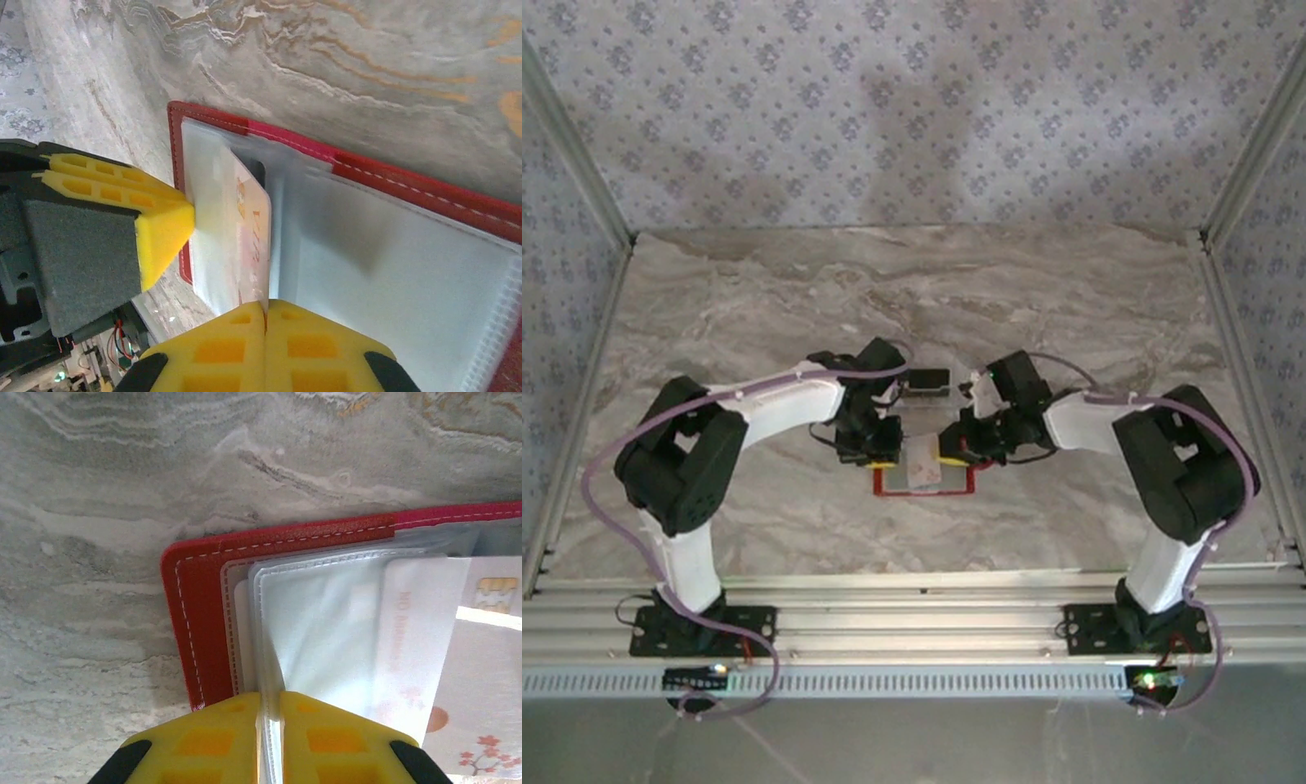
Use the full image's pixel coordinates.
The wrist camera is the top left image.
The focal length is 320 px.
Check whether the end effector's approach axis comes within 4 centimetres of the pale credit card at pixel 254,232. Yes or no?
Yes.
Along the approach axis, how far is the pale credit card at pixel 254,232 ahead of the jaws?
Around 0.016 metres.
